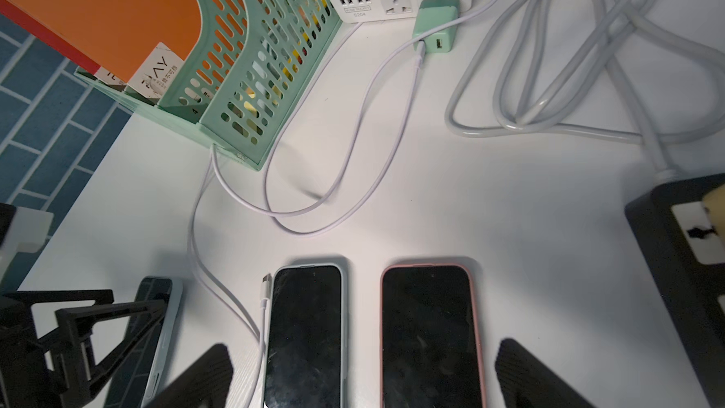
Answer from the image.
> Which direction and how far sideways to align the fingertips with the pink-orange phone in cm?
right 5
